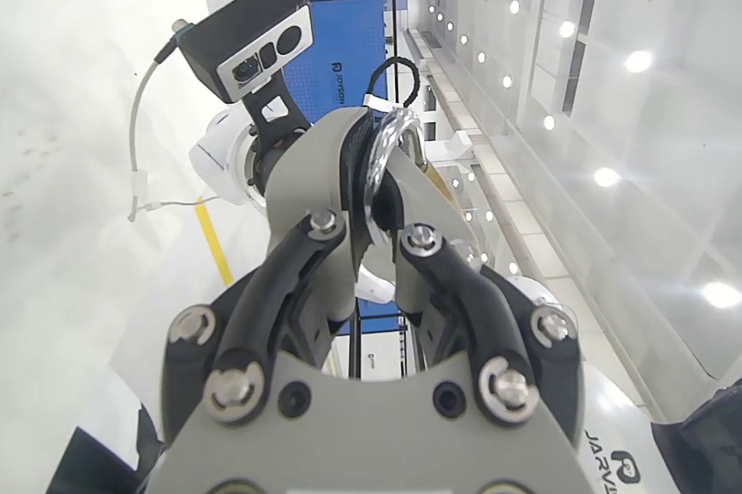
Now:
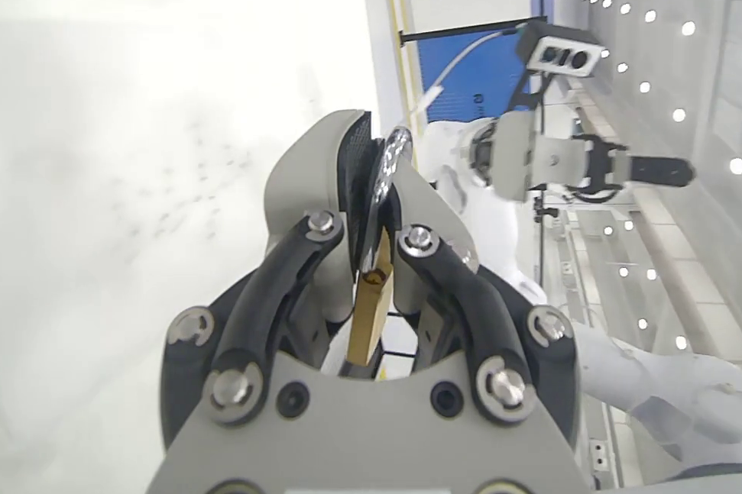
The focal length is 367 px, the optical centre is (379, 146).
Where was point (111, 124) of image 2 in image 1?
out of view
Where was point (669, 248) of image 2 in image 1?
[501, 193]
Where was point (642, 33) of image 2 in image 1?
[479, 10]
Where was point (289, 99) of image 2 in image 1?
[105, 72]
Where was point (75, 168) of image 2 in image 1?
out of view
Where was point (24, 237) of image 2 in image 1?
out of view
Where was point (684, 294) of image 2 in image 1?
[513, 229]
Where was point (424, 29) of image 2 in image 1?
out of view
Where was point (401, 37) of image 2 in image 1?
out of view
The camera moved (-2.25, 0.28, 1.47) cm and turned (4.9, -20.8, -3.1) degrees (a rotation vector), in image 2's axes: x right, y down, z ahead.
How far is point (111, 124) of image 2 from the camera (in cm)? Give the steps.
In image 1: out of view, so can't triangulate
Depth ≈ 20.8 cm
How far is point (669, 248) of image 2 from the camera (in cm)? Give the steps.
In image 1: (501, 193)
Lens distortion: too large to triangulate
Depth ≈ 496.2 cm
